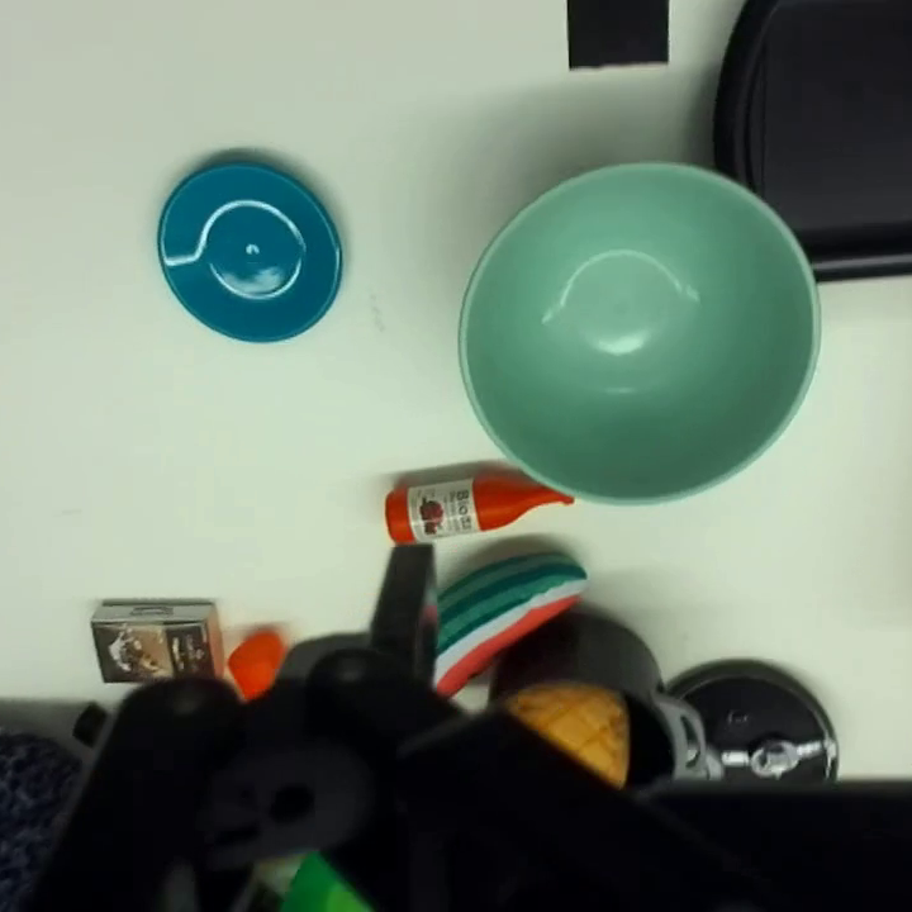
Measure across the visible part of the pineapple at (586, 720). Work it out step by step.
Physical size ~ 7.0 cm
Opposite edges: (532, 686), (631, 749)
Apparent size = sqrt((631 - 532)**2 + (749 - 686)**2) = 117 px
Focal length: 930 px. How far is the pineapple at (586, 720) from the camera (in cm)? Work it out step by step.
Depth = focal length * physical size / apparent size = 930 * 7.0 / 117 = 55.6 cm
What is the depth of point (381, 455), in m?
0.55
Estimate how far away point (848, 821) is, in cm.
9.1
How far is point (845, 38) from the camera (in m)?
0.45
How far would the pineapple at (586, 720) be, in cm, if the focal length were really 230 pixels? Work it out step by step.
Depth = focal length * physical size / apparent size = 230 * 7.0 / 117 = 13.8 cm
